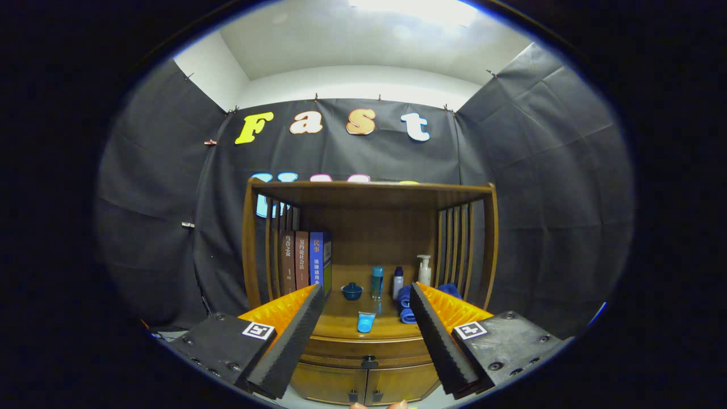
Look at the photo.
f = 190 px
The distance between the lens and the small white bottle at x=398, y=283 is 22in.
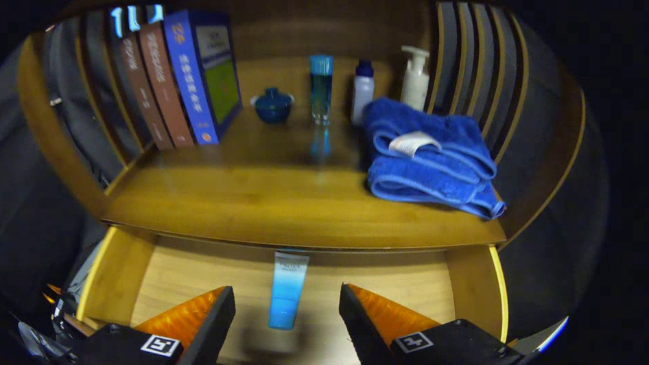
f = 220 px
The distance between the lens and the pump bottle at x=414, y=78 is 13in.
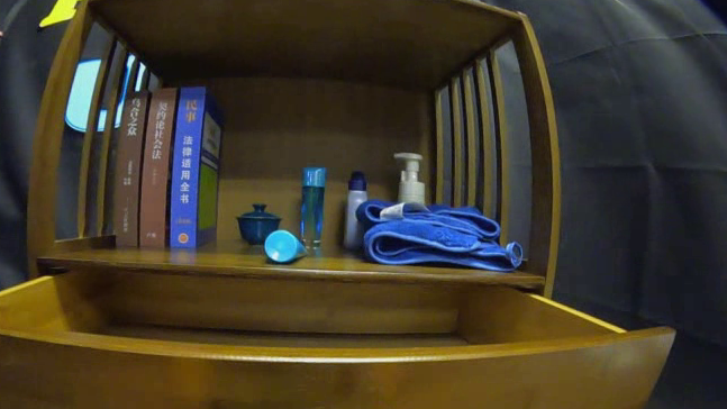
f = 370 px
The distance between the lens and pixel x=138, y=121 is 18in.
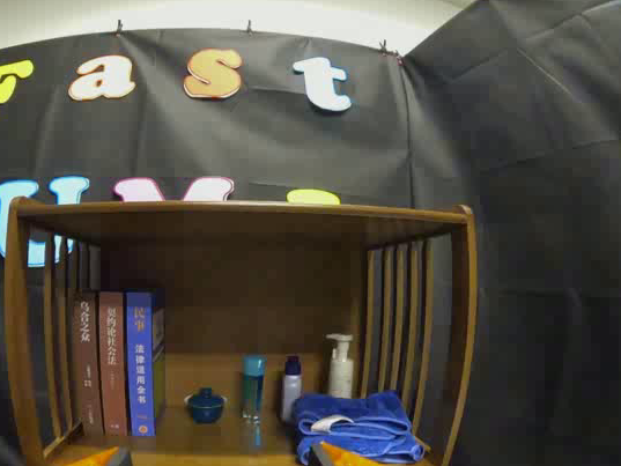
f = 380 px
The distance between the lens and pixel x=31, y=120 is 39in.
